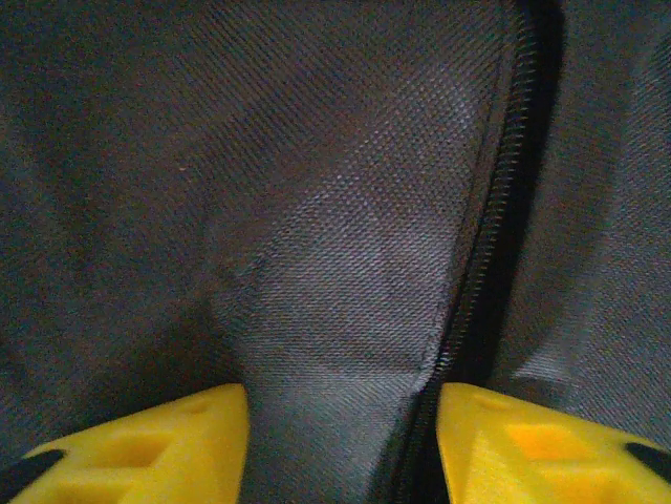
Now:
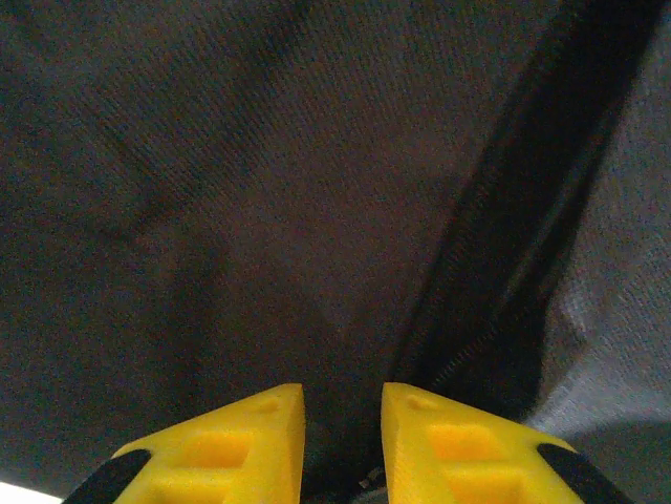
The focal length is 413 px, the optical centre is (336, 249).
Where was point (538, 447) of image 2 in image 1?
on the gripper
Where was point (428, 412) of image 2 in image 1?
on the gripper
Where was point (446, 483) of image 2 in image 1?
on the gripper
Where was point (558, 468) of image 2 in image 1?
on the gripper
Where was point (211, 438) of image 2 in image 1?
on the gripper
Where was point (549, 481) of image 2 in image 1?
on the gripper
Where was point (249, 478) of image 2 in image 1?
on the gripper
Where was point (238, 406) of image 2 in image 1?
on the gripper
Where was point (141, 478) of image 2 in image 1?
on the gripper
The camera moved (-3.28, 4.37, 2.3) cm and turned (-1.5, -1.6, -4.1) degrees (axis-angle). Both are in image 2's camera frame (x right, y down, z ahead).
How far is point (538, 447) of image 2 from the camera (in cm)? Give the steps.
Same point in image 1: it moves with the camera, so can't triangulate
Estimated depth: about 6.4 cm
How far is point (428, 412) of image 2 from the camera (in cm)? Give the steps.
Same point in image 1: it moves with the camera, so can't triangulate
Estimated depth: about 7.6 cm
